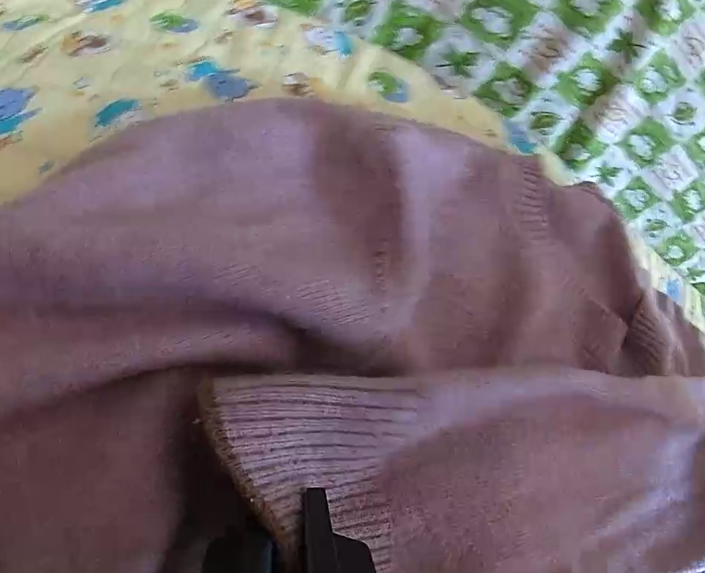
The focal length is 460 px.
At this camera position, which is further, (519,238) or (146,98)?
(519,238)

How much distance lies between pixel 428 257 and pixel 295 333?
0.075 meters

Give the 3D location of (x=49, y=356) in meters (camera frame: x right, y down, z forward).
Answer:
(-0.080, 0.015, 0.102)

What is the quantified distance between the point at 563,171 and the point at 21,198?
1.107ft

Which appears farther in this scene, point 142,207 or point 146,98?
point 146,98

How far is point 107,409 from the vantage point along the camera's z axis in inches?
4.20

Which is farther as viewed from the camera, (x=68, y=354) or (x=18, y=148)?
(x=18, y=148)

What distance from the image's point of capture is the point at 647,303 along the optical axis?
0.839 feet

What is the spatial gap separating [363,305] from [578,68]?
265 millimetres

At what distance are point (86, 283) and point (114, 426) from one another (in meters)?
0.040

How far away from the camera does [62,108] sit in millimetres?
168

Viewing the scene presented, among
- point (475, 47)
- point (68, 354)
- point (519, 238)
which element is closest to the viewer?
point (68, 354)

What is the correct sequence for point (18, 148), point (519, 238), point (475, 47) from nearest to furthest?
point (18, 148) < point (519, 238) < point (475, 47)

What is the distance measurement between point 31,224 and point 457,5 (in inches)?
11.14

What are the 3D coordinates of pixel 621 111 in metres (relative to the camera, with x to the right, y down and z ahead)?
(0.207, -0.143, 0.291)

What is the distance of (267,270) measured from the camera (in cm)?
13.3

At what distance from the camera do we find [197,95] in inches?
7.99

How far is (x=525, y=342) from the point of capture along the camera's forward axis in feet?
0.639

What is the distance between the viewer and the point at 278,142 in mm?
170

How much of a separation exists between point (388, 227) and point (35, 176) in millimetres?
143

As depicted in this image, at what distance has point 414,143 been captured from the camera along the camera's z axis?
19.4 cm

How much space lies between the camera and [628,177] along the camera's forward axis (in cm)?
33.4

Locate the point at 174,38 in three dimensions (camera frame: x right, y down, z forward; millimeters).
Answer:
(-91, -144, 217)
